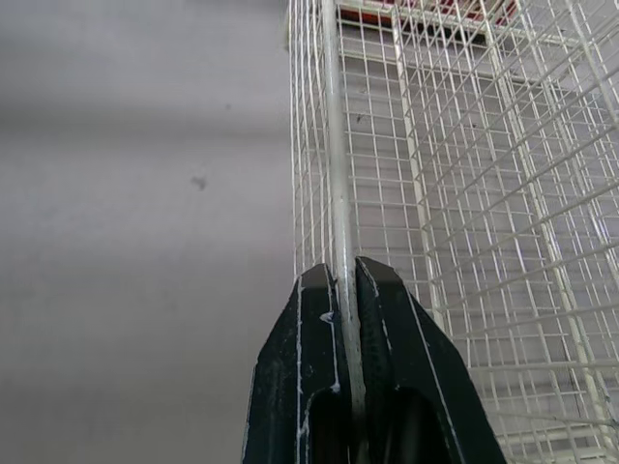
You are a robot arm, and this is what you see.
What is the depth value of the point at (135, 352)?
Options: 3.0 inches | 6.5 inches | 4.4 inches | 2.1 inches
6.5 inches
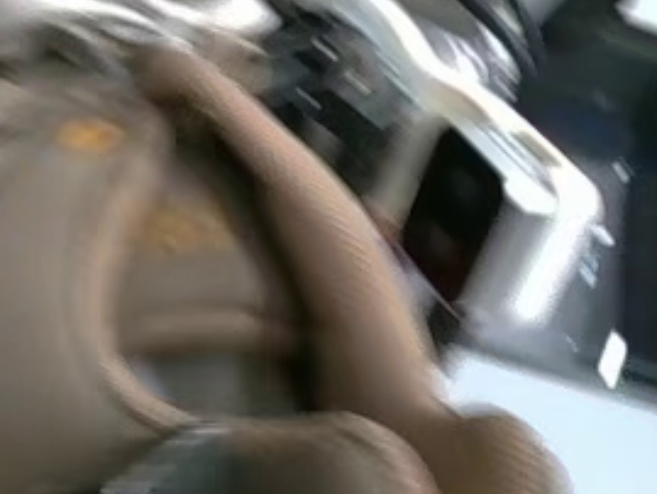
What is the depth value of the point at (211, 72)?
Options: 5.0 inches | 1.1 inches | 2.3 inches | 0.5 inches
5.0 inches
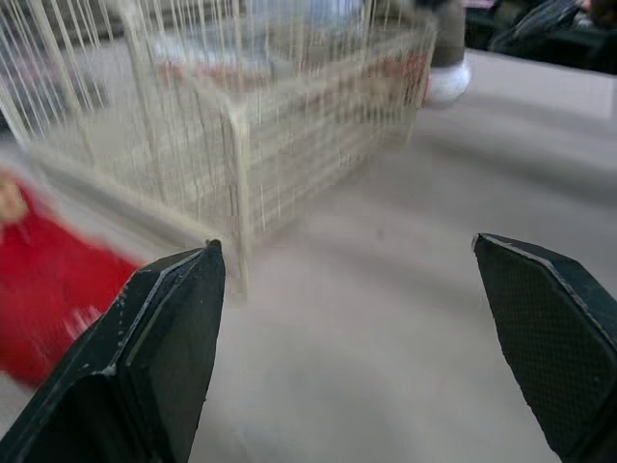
What is the depth value of the point at (355, 313)?
Options: 8.4 inches | 4.6 inches
8.4 inches
